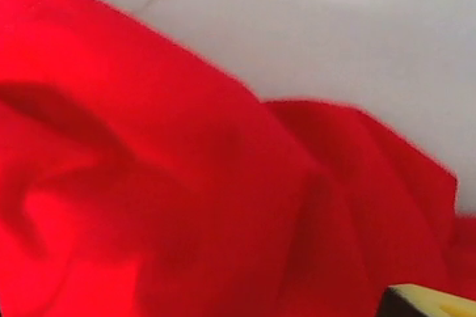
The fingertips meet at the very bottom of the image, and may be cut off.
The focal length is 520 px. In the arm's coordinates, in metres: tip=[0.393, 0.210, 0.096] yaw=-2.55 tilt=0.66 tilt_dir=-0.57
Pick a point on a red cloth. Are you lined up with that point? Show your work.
Red cloth: pixel (192, 242)
Going straight down, the gripper lands at: (213, 289)
Offset right in the image ≈ -0.007 m
Offset up in the image ≈ 0.009 m
Image right, in the arm's axes = (cos(yaw), sin(yaw)) = (cos(-2.55), sin(-2.55)) = (-0.830, -0.558)
Image up, in the arm's axes = (-sin(yaw), cos(yaw)) = (0.558, -0.830)
Move = offset right * image right + offset up * image up = -0.007 * (-0.830, -0.558) + 0.009 * (0.558, -0.830) = (0.011, -0.004) m
Target = tip + move = (0.393, 0.210) + (0.011, -0.004) = (0.404, 0.206) m
Length of the move = sqrt(0.011^2 + (-0.004)^2) = 0.012 m
Lined up (within 0.02 m)? 0.012 < 0.02, so yes
